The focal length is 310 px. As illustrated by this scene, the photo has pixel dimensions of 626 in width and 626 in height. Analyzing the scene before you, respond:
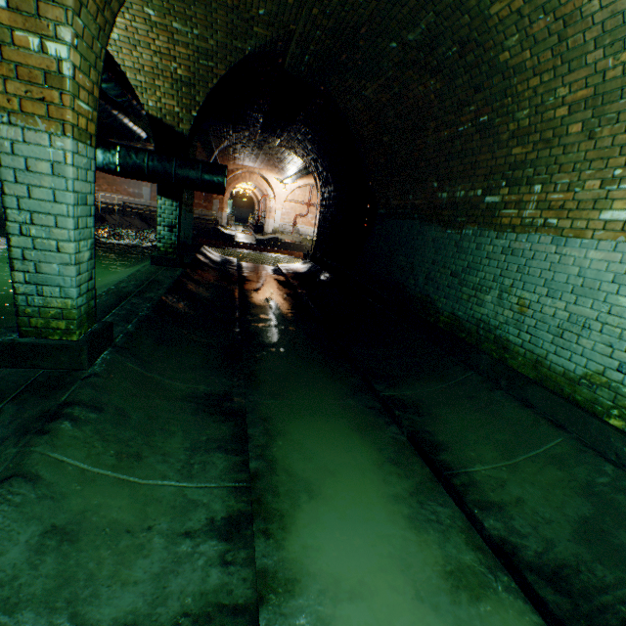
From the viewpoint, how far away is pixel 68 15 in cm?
199

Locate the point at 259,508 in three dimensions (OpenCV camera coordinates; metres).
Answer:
(-0.38, 1.39, 2.23)

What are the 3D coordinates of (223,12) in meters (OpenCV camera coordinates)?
(-1.36, -4.59, 4.77)

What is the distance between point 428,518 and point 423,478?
417mm

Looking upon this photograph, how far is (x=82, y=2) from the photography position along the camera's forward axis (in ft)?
6.75

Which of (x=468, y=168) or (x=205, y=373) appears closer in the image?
(x=205, y=373)

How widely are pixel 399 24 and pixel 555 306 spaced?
4.21 metres

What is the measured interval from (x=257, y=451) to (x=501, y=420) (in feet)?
8.43

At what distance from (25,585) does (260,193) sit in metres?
36.9

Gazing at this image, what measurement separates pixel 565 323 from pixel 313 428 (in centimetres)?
283

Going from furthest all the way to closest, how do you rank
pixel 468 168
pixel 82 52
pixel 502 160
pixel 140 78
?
pixel 140 78 > pixel 468 168 > pixel 502 160 > pixel 82 52

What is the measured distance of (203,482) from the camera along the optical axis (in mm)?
2188

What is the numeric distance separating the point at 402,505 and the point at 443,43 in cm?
536

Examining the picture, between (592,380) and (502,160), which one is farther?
(502,160)

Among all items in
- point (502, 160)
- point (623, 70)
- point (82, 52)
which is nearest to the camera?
point (82, 52)

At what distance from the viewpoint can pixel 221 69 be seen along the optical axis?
5.70m

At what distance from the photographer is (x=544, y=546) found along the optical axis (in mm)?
2150

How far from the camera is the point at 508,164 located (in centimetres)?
400

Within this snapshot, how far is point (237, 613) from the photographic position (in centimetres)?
152

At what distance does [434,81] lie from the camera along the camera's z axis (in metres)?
4.62

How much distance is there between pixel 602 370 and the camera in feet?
9.55

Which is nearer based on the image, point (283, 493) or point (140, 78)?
point (283, 493)

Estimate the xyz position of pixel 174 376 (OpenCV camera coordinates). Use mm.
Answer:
(-1464, 667, 3311)
